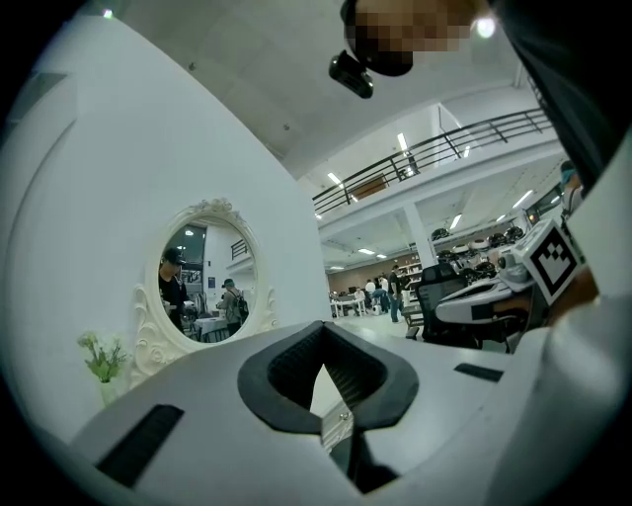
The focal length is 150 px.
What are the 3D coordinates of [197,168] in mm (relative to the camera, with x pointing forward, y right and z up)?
(559, -604, 420)

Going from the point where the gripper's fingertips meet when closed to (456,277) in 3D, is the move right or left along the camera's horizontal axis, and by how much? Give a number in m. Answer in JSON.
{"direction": "right", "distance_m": 1.274}

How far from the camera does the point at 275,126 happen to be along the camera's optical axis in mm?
3414

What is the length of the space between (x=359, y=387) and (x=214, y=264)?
2.390ft

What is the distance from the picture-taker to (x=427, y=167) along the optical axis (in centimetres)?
277.5

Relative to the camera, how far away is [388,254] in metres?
5.867

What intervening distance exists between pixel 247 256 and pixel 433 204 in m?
3.433

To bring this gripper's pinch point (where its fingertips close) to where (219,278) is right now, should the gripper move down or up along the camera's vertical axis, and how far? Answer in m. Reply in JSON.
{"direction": "down", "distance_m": 0.062}

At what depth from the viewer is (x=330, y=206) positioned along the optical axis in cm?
379.0

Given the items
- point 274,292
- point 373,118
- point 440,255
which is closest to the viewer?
point 274,292

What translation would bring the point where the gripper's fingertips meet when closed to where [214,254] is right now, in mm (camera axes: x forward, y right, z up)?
(496, -486, 46)

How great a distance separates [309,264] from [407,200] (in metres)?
2.404

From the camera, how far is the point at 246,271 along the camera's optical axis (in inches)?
28.19

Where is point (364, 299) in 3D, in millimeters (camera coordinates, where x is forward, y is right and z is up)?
(5532, 1815, -1847)

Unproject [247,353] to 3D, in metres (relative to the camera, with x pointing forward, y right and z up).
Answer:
(0.062, -0.035, -0.050)

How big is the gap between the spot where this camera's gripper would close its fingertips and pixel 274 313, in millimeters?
722

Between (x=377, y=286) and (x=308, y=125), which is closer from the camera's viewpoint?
(x=308, y=125)

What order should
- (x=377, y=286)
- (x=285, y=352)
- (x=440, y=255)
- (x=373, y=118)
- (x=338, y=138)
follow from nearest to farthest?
(x=285, y=352) < (x=440, y=255) < (x=373, y=118) < (x=338, y=138) < (x=377, y=286)

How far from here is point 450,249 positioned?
209.0 centimetres

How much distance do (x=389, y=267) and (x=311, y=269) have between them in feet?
17.788

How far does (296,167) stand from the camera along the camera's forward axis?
466.5cm

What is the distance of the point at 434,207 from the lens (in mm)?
2673

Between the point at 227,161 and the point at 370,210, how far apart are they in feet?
9.094

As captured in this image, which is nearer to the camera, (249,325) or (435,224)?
(249,325)

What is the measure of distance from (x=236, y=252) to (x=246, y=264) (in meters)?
0.080

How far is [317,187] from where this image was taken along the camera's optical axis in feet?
18.045
